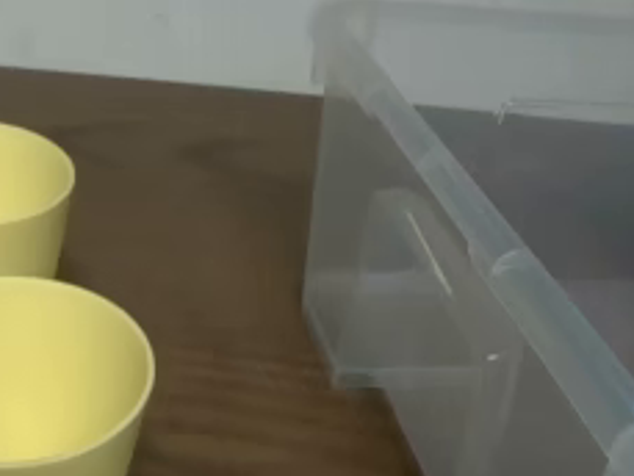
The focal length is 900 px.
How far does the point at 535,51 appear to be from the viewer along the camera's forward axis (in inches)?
15.90

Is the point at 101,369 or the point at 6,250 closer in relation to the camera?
the point at 101,369

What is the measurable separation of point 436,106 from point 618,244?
12.9cm

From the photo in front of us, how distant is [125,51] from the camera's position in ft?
1.908

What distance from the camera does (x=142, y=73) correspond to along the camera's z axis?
0.592 m

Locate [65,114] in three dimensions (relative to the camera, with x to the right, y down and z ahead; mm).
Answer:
(-154, -76, 533)

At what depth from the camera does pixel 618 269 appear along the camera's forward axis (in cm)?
47.7

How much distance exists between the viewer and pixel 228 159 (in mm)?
524

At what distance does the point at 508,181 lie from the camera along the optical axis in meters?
0.435

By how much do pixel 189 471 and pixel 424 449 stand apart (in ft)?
0.288

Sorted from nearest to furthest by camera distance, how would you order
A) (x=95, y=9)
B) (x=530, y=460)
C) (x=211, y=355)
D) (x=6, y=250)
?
1. (x=530, y=460)
2. (x=6, y=250)
3. (x=211, y=355)
4. (x=95, y=9)

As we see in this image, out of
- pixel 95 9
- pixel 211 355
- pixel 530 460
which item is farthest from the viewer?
pixel 95 9

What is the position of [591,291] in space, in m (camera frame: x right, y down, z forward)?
(0.132, 0.026, 0.470)

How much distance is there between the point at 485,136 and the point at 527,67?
1.38 inches

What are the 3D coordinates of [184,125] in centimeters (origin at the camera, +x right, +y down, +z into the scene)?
(-8.3, -7.0, 55.2)

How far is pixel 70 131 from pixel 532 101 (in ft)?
0.853

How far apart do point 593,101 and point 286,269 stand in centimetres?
15.8

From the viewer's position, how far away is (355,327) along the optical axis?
0.374 m

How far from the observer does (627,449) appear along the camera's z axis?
18.4cm

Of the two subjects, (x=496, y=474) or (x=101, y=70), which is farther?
(x=101, y=70)

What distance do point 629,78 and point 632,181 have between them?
5.3 centimetres

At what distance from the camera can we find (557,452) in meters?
0.225
